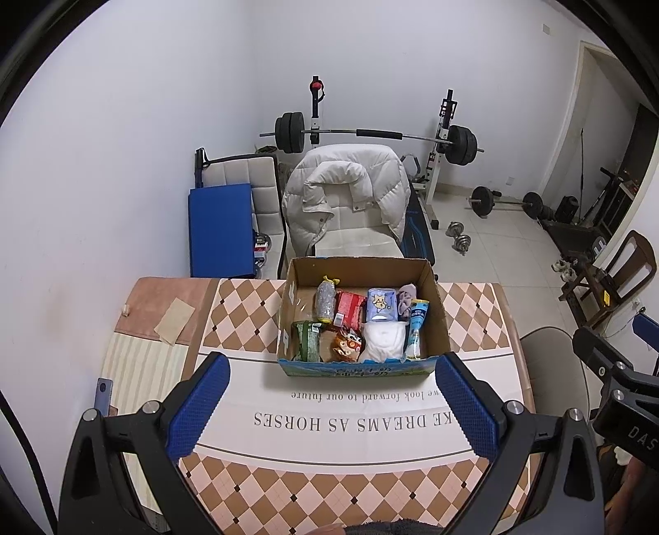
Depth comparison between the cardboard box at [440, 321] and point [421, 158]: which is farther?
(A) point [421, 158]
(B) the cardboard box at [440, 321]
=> (A) point [421, 158]
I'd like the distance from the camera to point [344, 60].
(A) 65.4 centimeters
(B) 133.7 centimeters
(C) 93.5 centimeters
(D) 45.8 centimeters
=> (B) 133.7 centimeters
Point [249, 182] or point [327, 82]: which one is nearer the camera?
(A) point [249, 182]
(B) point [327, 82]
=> (A) point [249, 182]
